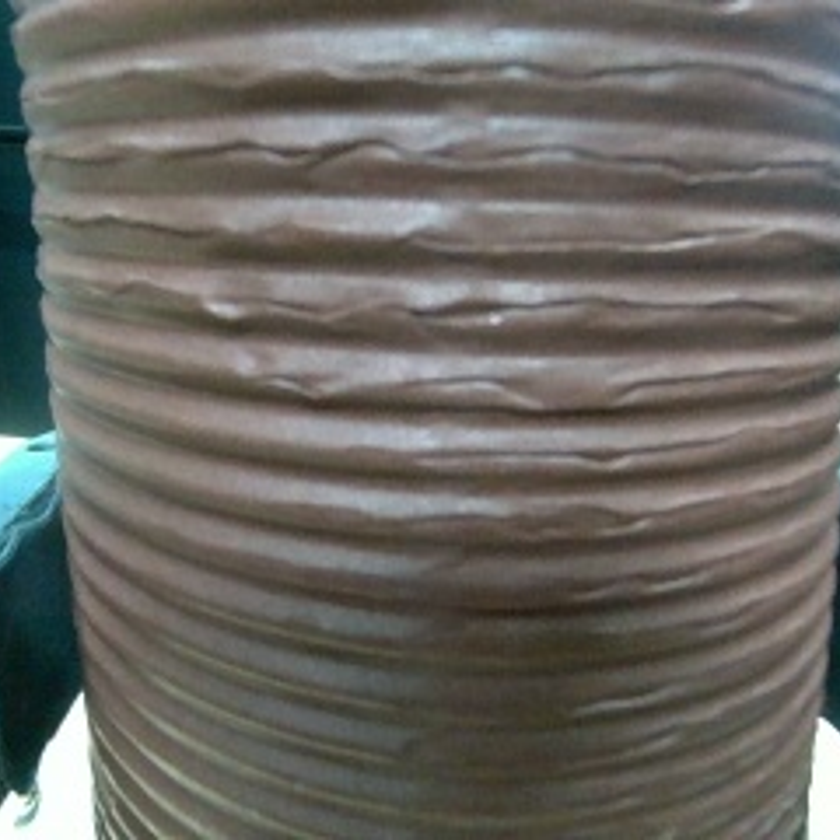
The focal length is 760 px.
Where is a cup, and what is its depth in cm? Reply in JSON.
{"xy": [446, 439], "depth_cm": 5.0}
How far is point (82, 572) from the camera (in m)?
0.066
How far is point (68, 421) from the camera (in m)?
0.063
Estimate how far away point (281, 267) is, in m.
0.050
